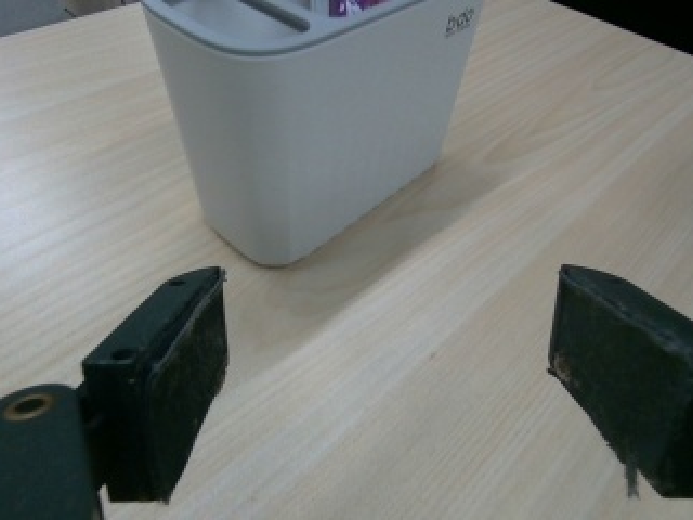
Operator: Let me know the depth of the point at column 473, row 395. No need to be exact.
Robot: It's 8 inches away.
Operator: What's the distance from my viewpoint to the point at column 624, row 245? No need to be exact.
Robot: It's 10 inches away.
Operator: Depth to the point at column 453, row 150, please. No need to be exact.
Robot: The point at column 453, row 150 sits about 12 inches away.
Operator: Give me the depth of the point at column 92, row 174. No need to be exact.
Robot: 11 inches from the camera.
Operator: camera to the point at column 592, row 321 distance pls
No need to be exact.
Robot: It's roughly 3 inches from the lens.
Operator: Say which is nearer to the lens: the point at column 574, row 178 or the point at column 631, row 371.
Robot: That's the point at column 631, row 371.
